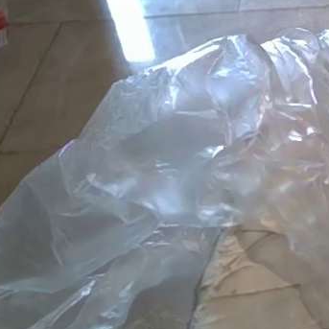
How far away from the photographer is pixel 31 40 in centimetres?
140.0

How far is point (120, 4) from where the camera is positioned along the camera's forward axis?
4.706ft

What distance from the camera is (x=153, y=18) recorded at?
1369 mm

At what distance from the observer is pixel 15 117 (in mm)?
1226

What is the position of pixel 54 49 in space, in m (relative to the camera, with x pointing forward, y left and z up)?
(1.359, 0.231, 0.247)

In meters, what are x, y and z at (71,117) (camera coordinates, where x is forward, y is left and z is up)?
(1.190, 0.168, 0.090)

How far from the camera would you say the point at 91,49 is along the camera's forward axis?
133.1 centimetres

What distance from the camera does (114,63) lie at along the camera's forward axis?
128.2 centimetres

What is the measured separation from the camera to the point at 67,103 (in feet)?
4.011

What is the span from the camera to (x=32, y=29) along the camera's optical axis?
4.696ft

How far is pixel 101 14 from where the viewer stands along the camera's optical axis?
141.6 cm
